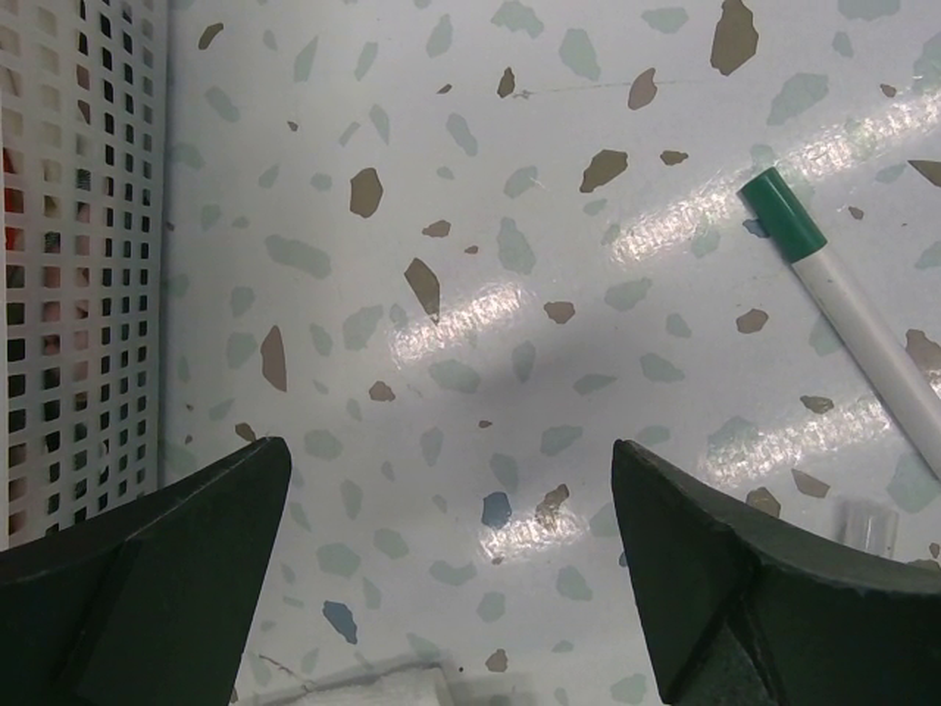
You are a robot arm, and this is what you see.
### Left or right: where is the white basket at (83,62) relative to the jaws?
left

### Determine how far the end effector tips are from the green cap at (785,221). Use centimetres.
13.2 centimetres

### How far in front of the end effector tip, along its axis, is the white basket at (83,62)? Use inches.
4.3 inches

